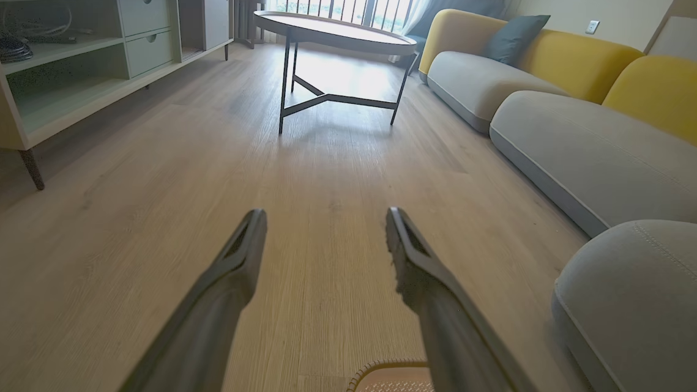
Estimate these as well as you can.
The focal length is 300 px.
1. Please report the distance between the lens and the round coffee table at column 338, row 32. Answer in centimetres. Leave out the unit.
122.3
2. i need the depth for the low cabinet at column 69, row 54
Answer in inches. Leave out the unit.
31.9
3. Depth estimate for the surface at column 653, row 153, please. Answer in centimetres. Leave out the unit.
94.5
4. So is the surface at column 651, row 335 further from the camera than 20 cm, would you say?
Yes
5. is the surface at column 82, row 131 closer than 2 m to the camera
Yes
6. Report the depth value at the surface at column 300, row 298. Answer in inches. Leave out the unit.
27.5
